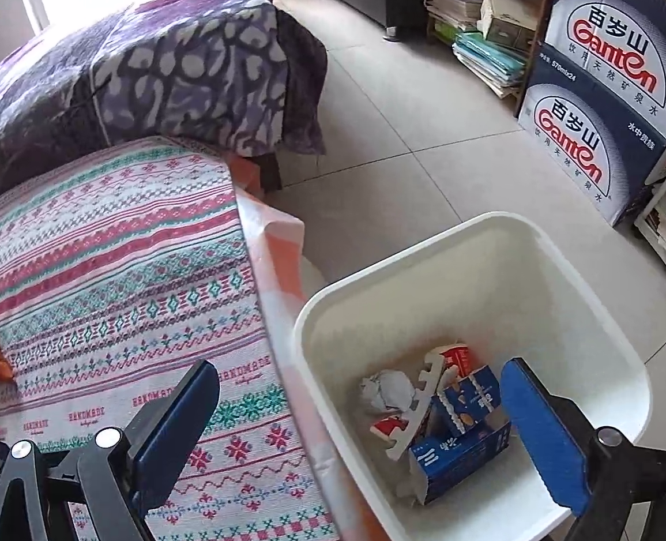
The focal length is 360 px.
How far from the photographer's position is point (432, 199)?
635 millimetres

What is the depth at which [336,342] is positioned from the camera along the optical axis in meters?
0.292

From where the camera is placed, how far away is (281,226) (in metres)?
0.300

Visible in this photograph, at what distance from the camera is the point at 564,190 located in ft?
2.065

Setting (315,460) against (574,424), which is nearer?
(574,424)

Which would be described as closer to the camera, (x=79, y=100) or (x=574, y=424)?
(x=574, y=424)

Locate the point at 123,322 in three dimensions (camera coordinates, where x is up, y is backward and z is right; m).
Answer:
(-0.041, -0.248, -0.169)

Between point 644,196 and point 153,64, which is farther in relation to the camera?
point 644,196

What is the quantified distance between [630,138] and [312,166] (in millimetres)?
636

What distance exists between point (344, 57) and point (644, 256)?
0.996 m

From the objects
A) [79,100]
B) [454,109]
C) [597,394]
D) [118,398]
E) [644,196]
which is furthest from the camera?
[454,109]

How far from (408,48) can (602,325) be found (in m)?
1.095

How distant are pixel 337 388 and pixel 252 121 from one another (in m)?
0.352

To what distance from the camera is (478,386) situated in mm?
388

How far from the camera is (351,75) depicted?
90.0 cm

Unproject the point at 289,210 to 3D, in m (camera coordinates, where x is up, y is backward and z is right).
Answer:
(0.110, -0.646, -0.080)

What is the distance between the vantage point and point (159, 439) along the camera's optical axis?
70 millimetres

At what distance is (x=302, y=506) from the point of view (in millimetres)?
176

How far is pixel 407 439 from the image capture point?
358 mm

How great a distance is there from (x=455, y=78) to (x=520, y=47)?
0.242 m

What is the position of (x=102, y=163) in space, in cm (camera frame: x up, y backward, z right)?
(13.1, -36.3, -29.1)

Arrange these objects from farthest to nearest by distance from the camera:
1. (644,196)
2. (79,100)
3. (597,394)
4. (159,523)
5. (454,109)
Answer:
(454,109)
(644,196)
(79,100)
(597,394)
(159,523)

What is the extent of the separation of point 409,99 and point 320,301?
761mm
